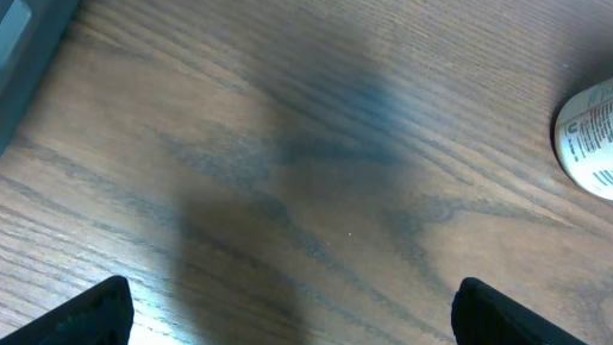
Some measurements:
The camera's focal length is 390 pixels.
The camera is separated from point (529,163) by 22.7 cm.
The camera is separated from point (31,226) by 16.9 cm.
The camera is separated from point (99,225) by 17.5 cm.
The camera is separated from point (511,79) by 23.4 cm.
The camera is separated from point (550,337) by 6.7 cm.
The camera is separated from point (273,289) by 18.6 cm.
The distance of point (529,163) from point (443,282) is about 8.7 cm.
The estimated depth of point (443,282) from the camera is 20.4 cm.
